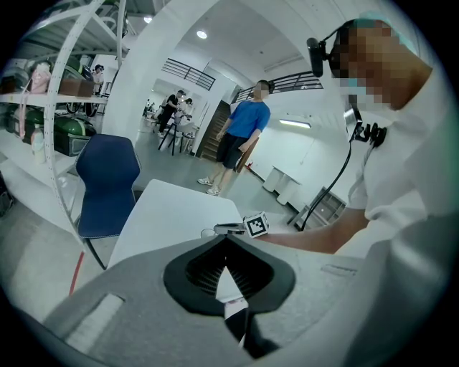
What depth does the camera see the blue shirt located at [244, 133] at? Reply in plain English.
From where the picture was taken, the blue shirt located at [244, 133] is about 1.22m away.

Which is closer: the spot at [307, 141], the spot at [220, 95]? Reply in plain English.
In this photo, of the spot at [307, 141] and the spot at [220, 95], the one closer to the camera is the spot at [220, 95].

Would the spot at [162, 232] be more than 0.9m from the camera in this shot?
no

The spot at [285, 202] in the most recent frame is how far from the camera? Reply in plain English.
The depth at the spot at [285, 202] in the most recent frame is 2.76m.

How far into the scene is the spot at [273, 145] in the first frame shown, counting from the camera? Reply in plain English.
Relative to the camera, the spot at [273, 145] in the first frame shown sits at a depth of 3.92m.

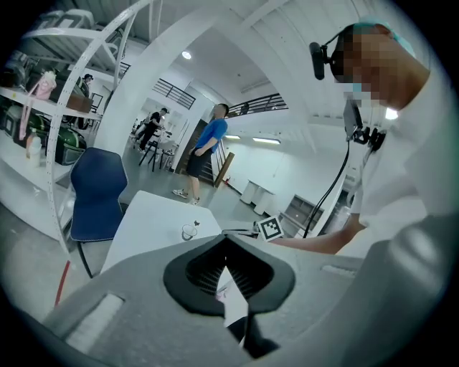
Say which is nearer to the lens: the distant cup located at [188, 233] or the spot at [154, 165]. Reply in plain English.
The distant cup located at [188, 233] and the spot at [154, 165] differ in depth, and the closer of them is the distant cup located at [188, 233].

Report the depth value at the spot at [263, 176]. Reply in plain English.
The spot at [263, 176] is at a depth of 3.73m.

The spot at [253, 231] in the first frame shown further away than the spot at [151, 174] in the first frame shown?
no

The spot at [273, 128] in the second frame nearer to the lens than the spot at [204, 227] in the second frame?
no

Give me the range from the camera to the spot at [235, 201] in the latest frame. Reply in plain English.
The distance between the lens and the spot at [235, 201] in the latest frame is 3.23m.

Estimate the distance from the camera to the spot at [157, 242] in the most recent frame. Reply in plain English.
In camera coordinates, the spot at [157, 242] in the most recent frame has a depth of 0.42m.

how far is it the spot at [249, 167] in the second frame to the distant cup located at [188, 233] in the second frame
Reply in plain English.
The straight-line distance between the spot at [249, 167] in the second frame and the distant cup located at [188, 233] in the second frame is 4.06m.

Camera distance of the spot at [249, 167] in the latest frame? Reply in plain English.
The z-distance from the camera to the spot at [249, 167] in the latest frame is 4.31m.

